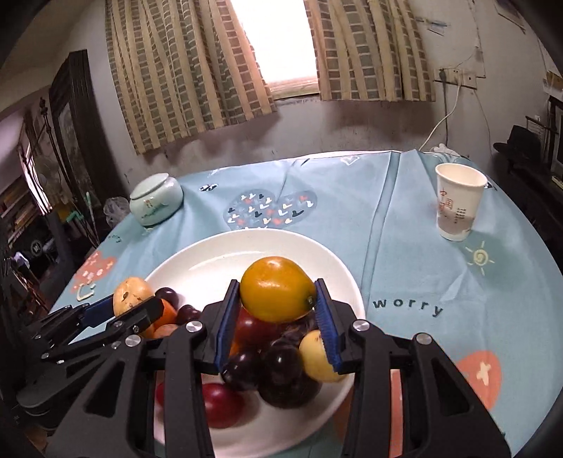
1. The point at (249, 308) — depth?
11.0 centimetres
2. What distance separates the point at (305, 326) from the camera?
15.0 centimetres
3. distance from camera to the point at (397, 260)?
21.6 centimetres
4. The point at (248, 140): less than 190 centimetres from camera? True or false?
true
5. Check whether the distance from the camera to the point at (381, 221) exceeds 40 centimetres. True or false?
false
